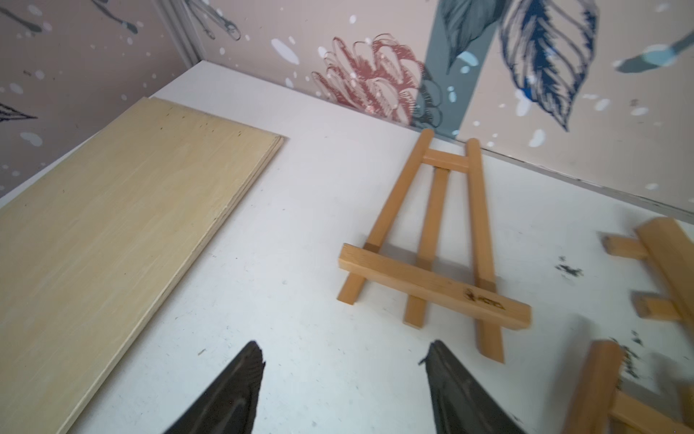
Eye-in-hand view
Prompt: Give me the fingertip distance to the ledge bar at (500, 306). Tell me briefly.
Response: Measured at the fingertips, my distance to the ledge bar at (500, 306) is 204 mm.

Prompt: In this image, how far are the gripper's fingertips from the top crossbar at (445, 163)? Tell me briefly.
Response: Measured from the fingertips, the top crossbar at (445, 163) is 319 mm away.

